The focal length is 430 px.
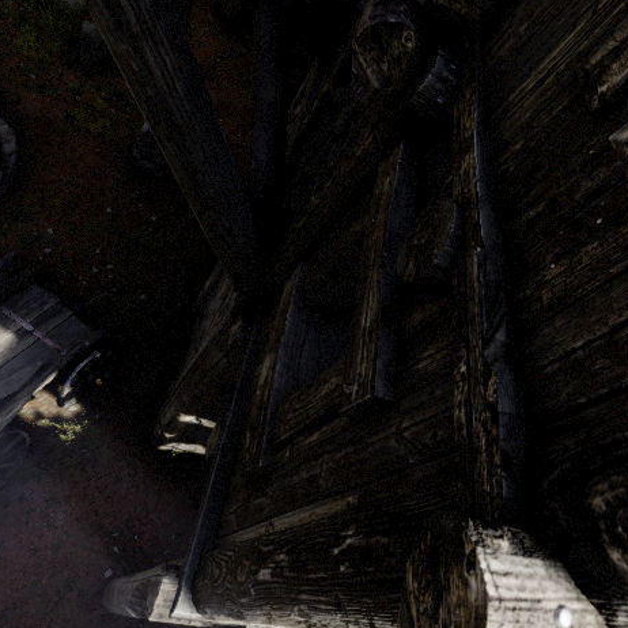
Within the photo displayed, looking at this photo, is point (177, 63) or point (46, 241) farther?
point (46, 241)

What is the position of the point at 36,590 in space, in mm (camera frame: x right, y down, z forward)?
(-3936, 3945, 6833)

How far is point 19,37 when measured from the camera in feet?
33.3

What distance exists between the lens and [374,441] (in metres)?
1.57

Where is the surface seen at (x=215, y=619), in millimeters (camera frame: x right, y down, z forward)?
(-567, 1813, 2752)

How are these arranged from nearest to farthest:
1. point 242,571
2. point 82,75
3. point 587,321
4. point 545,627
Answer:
point 545,627 < point 587,321 < point 242,571 < point 82,75

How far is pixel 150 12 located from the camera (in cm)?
223

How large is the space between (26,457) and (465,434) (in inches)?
325

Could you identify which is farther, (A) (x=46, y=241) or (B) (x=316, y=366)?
(A) (x=46, y=241)

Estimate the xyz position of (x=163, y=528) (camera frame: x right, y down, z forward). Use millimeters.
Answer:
(-2456, 3554, 7721)

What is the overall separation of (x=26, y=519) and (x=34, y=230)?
16.9 feet

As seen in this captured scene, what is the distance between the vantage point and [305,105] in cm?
572

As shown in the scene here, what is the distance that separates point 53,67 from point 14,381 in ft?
25.3

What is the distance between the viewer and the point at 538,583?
73 centimetres

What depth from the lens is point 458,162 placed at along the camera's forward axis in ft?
4.95

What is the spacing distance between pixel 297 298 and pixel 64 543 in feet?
21.7

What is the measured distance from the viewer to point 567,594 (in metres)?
0.74

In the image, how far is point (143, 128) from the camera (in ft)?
30.8

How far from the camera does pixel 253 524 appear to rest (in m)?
2.45

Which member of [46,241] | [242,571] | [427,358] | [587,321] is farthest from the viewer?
[46,241]

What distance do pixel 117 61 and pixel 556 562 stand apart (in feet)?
9.67

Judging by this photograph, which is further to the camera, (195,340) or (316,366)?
(195,340)

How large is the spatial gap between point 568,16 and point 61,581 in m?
8.74
